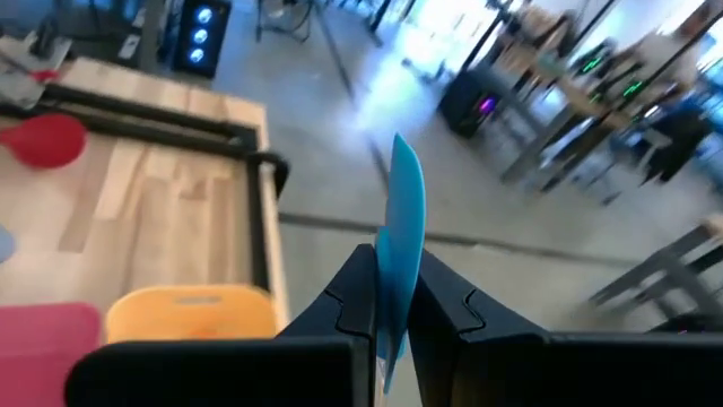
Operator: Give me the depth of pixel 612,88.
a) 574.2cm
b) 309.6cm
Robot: b
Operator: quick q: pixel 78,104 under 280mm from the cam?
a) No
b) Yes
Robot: a
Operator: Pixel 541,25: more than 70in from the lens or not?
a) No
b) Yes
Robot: b
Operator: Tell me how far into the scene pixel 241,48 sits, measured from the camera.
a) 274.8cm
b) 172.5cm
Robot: a
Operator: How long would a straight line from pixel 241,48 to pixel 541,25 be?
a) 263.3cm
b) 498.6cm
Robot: a
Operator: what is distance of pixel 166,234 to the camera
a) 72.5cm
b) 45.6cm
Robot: b
